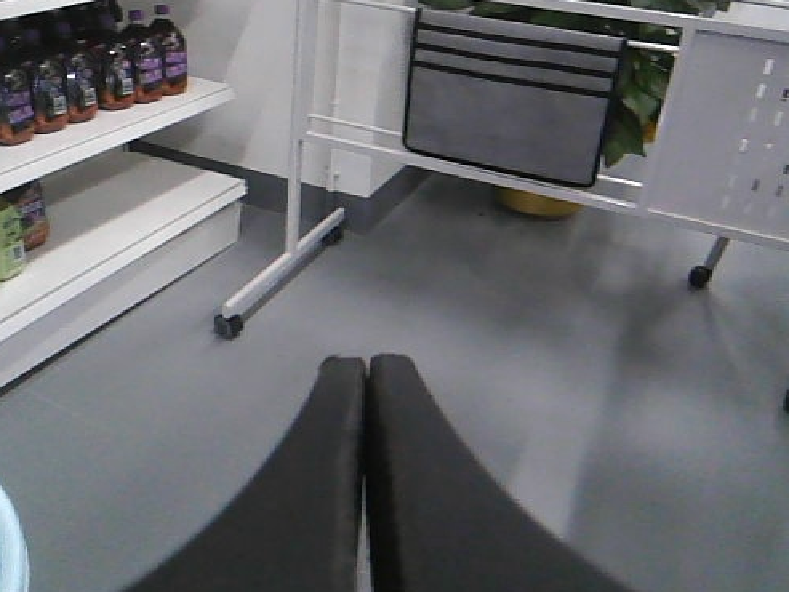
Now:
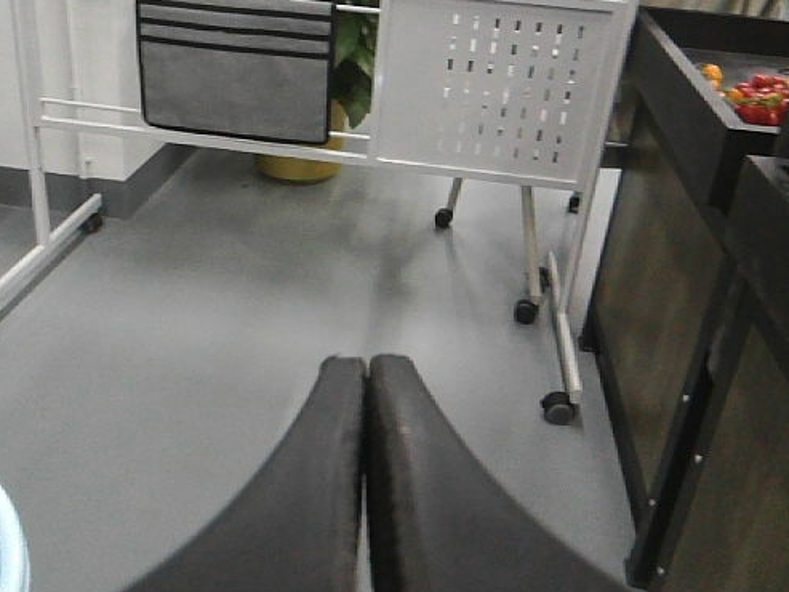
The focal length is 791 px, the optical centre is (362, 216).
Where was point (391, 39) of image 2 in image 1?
[687, 81]
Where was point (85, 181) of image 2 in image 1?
[331, 194]
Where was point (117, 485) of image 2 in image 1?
hidden
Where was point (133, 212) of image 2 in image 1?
[371, 228]
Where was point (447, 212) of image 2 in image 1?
[705, 270]
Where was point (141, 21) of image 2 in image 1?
[416, 46]
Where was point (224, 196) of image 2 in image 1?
[461, 223]
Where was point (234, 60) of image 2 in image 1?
[505, 91]
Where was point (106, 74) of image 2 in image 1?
[366, 93]
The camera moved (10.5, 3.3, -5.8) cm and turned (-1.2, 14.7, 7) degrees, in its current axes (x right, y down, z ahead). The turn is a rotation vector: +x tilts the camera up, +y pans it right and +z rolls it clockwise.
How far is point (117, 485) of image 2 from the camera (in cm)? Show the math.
Match in image 1: hidden, so can't triangulate
Depth by eye ≈ 134.0 cm
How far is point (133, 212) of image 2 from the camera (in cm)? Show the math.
Match in image 1: (371, 228)
Lens distortion: small
With the camera's turn undone = (371, 228) rotated by (1.2, -14.7, -7) degrees = (165, 223)
Disparity in x = 165 - 133 = 32 px
Pixels from centre = 165 - 362 = -197 px
Depth = (focal length · move right - pixels from centre · move ahead) / disparity = (791 · 10.5 - (-197) · (-5.8)) / 32 = (8305.5 - 1142.6) / 32 = 7162.9 / 32 = 223.8 cm
